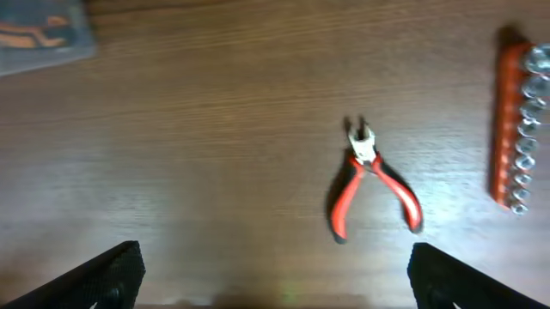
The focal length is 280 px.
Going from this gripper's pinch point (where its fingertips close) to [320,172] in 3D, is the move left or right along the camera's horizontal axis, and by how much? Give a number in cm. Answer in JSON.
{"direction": "right", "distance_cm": 4.0}

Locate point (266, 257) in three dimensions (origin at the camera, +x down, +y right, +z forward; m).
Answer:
(0.105, -0.006, 0.279)

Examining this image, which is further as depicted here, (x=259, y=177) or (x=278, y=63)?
(x=259, y=177)

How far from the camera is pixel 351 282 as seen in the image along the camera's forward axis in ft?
0.912

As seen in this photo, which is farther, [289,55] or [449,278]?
[289,55]

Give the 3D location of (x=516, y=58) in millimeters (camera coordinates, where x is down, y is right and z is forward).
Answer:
(-60, 155, 175)

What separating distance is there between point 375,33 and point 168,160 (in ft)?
0.640

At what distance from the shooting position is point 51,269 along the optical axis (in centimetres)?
32.8

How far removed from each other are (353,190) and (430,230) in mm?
85

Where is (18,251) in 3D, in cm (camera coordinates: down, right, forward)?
(11.5, -29.6, 32.2)

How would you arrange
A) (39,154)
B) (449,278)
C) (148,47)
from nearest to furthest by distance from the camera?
(449,278)
(148,47)
(39,154)

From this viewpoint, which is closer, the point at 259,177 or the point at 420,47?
the point at 420,47

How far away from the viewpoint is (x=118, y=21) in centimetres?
20.9

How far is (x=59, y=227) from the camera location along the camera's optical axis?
11.80 inches

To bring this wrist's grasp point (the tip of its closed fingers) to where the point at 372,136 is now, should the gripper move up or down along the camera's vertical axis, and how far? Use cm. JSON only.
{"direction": "up", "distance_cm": 4.8}

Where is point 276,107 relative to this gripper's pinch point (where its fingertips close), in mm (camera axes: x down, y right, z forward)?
(-71, 3, 124)

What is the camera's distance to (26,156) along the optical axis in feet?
0.882

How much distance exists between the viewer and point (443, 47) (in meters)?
0.188

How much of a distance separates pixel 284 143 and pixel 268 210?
0.068m

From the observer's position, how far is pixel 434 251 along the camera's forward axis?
0.270ft

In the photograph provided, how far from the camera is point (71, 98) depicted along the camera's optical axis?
0.782 ft

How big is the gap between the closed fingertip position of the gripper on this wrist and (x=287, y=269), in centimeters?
20.5

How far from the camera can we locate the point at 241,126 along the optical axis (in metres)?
0.229

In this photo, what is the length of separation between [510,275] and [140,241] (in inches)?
14.13

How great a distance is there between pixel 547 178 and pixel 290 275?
0.759ft

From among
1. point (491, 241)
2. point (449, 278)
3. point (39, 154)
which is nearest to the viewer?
point (449, 278)

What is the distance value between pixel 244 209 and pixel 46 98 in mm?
199
